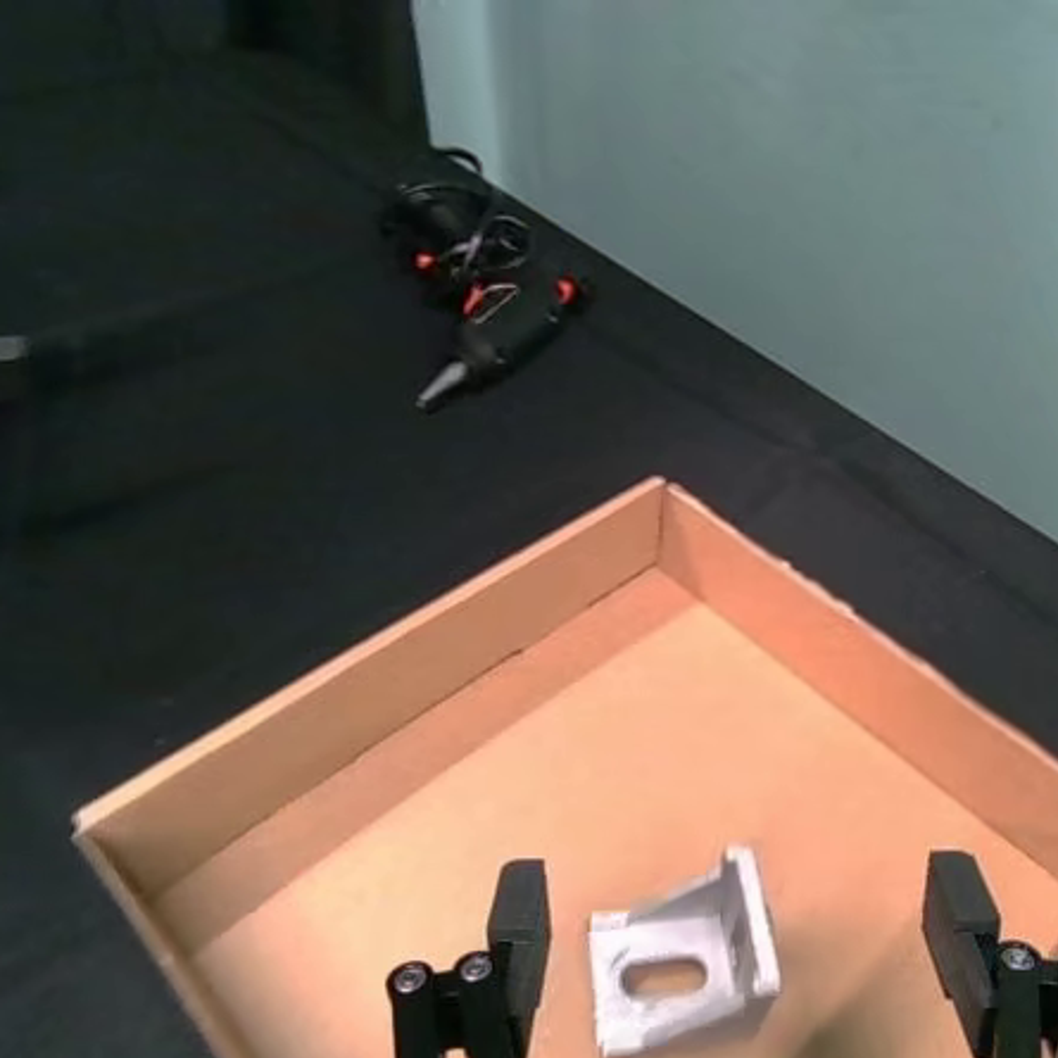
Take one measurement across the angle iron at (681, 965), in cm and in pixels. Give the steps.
Real size ≈ 3.3 cm
Edge pixels: (656, 903), (706, 1028)
Size in pixels = √((706 - 656)² + (1028 - 903)²) = 135 px
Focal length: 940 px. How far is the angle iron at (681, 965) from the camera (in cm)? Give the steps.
Distance = focal length · real size / size in pixels = 940 · 3.3 / 135 = 23.0 cm
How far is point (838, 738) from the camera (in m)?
0.307
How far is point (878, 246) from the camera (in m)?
0.703
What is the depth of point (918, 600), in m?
0.355
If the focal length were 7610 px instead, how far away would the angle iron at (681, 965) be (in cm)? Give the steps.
Distance = focal length · real size / size in pixels = 7610 · 3.3 / 135 = 186.0 cm
